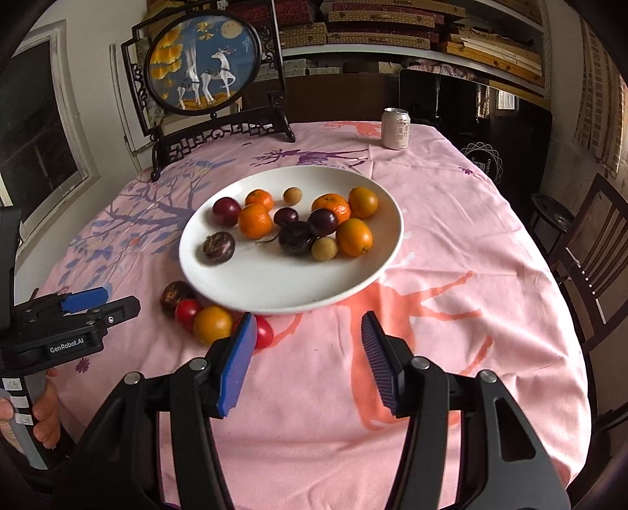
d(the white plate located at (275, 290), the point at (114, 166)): 59.9in
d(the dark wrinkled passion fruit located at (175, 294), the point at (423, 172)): 16.6in
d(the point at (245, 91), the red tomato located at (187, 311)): 22.5in
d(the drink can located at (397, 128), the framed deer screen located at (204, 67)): 19.4in
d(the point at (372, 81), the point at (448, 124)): 76.7in
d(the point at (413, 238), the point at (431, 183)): 6.1in
